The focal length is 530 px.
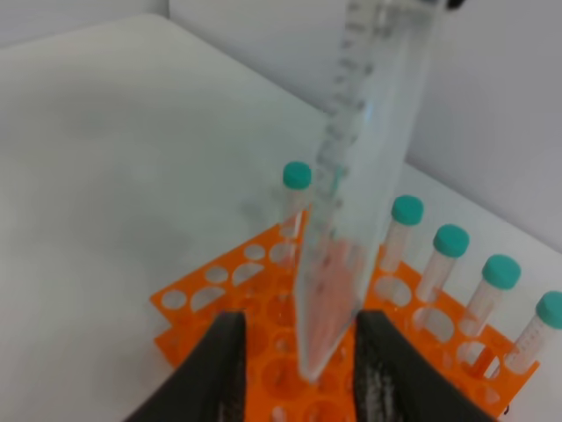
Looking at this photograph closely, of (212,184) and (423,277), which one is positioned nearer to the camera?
(423,277)

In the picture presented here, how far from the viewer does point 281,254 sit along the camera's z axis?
0.428 metres

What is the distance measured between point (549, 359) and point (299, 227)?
22.5cm

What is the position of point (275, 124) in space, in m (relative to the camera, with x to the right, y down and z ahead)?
(-0.009, -0.104, 0.634)

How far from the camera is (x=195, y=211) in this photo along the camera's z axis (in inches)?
20.09

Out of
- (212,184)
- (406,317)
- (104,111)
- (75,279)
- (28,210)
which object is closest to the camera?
(406,317)

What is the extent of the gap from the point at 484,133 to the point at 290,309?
0.285 m

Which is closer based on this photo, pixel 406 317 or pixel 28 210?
pixel 406 317

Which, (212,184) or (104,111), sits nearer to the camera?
(212,184)

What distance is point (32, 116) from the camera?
58.9 cm

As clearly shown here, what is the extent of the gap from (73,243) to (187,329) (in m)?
0.148

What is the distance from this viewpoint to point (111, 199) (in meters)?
0.509

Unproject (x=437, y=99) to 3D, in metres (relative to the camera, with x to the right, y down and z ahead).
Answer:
(0.158, -0.115, 0.552)

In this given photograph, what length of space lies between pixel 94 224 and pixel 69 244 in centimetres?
3.0

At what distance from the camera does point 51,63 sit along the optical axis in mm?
672

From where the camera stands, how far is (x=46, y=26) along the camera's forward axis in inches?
28.30

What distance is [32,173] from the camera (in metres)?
0.522

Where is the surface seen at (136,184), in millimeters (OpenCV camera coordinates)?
(-144, -27, 528)

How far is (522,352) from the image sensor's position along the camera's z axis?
0.341 meters

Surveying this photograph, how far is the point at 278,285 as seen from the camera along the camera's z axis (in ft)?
1.304

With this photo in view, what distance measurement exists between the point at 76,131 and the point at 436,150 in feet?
1.273

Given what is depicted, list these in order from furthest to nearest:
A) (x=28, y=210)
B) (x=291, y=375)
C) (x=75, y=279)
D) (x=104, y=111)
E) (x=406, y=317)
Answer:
(x=104, y=111)
(x=28, y=210)
(x=75, y=279)
(x=406, y=317)
(x=291, y=375)

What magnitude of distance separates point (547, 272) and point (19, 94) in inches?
23.19
